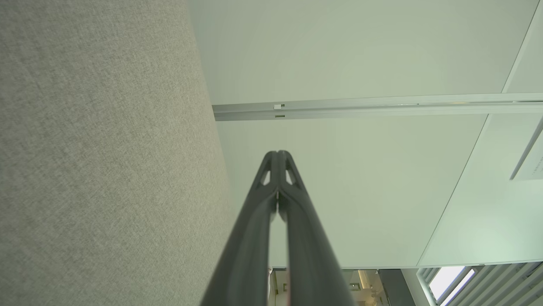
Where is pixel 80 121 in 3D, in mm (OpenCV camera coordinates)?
(-128, -21, 138)

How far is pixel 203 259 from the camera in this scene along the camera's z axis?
1.070 ft

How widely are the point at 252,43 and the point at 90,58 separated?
56.3cm

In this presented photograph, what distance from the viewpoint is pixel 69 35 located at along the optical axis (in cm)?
12.8

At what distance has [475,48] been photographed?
61.0cm

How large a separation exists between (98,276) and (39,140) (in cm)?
10.4

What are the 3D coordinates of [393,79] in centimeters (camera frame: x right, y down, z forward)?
(39.2, -23.4, 67.0)

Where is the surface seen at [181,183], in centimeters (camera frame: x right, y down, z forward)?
(-11.2, 3.9, 27.0)

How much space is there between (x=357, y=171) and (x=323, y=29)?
53.7 centimetres

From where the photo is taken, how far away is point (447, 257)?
1098 mm

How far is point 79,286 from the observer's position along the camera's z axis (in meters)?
0.136

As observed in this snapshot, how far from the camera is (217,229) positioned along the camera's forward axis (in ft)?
1.294

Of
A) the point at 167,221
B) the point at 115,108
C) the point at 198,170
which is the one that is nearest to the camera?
the point at 115,108

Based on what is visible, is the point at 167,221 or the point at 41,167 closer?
the point at 41,167

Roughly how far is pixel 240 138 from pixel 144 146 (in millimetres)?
607

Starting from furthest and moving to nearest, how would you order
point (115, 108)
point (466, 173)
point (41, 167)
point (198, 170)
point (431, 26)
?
point (466, 173) → point (431, 26) → point (198, 170) → point (115, 108) → point (41, 167)

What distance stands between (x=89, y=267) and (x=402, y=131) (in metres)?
0.879

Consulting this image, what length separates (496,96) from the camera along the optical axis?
673 mm

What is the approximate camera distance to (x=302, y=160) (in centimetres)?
85.1

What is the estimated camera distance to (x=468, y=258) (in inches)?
43.01

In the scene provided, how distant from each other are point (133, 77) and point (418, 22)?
74.2cm

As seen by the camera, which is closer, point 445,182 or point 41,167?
point 41,167

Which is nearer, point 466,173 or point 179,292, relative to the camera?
point 179,292
